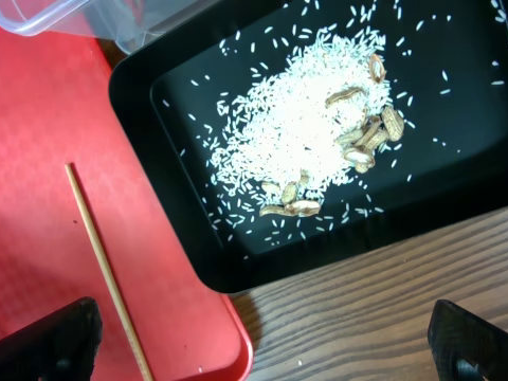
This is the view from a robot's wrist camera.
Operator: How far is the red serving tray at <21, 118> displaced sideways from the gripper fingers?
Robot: I'd say 22.1 centimetres to the left.
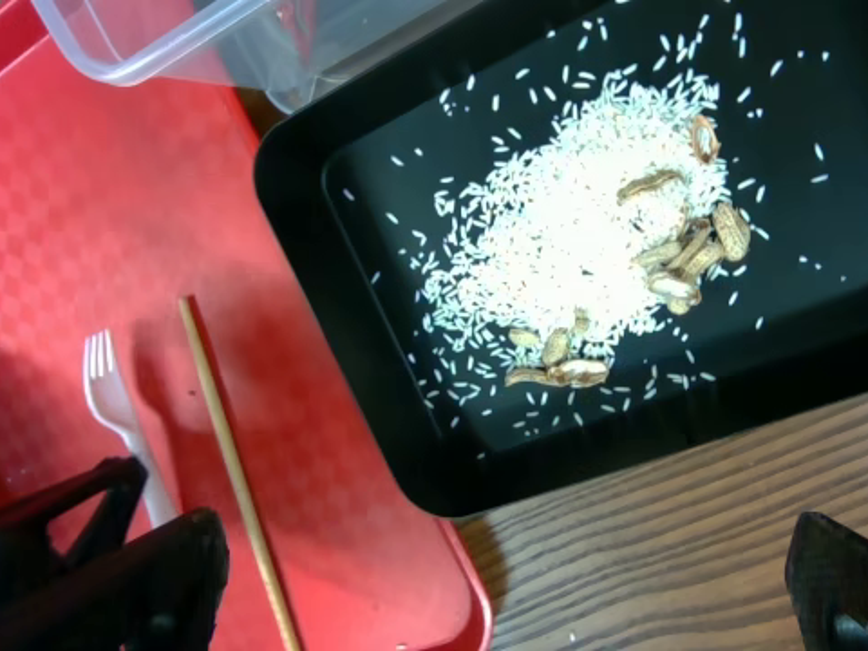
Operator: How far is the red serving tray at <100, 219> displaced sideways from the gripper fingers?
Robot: I'd say 22.0 centimetres to the left.
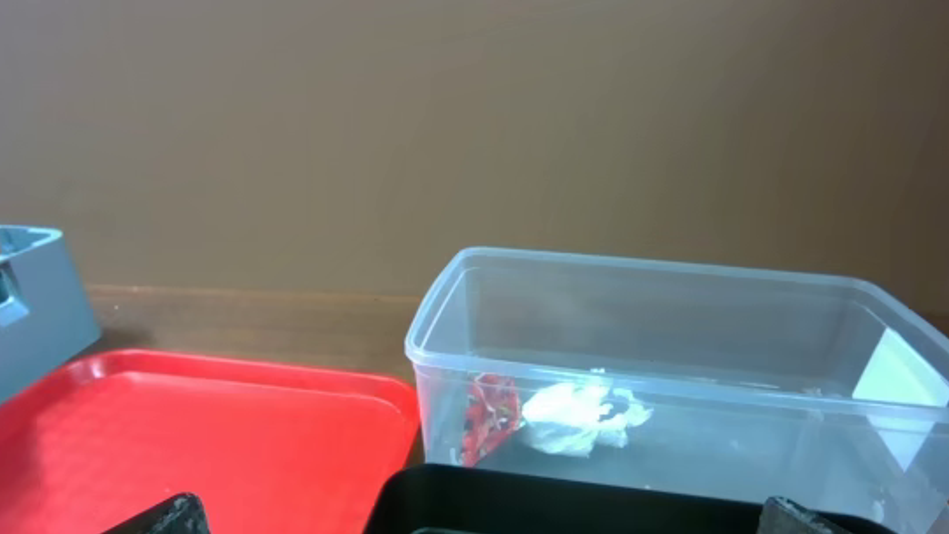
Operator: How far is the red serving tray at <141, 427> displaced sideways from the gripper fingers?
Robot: I'd say 24.7 centimetres to the left.
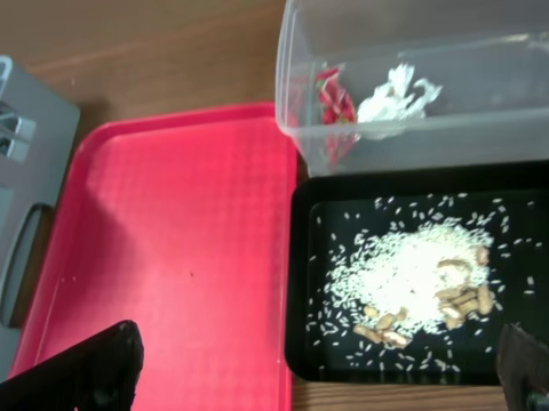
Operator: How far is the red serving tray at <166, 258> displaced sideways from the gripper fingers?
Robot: I'd say 17.1 centimetres to the left.
